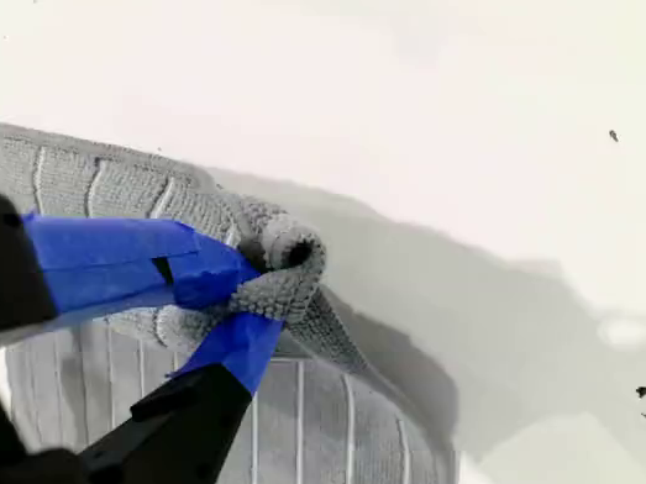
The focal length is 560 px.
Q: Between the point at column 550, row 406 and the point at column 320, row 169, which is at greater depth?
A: The point at column 320, row 169 is more distant.
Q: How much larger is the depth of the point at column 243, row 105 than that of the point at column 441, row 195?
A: It's 3.5 cm farther away.
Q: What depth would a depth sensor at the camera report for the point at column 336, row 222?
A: Looks like 19.0 cm.
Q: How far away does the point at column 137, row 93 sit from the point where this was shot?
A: Looks like 23.3 cm.
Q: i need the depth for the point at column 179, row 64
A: Maybe 21.9 cm.
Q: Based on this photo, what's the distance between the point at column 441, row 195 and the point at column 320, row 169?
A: 4.4 cm
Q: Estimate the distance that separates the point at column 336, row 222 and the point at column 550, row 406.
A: Looks like 8.6 cm.
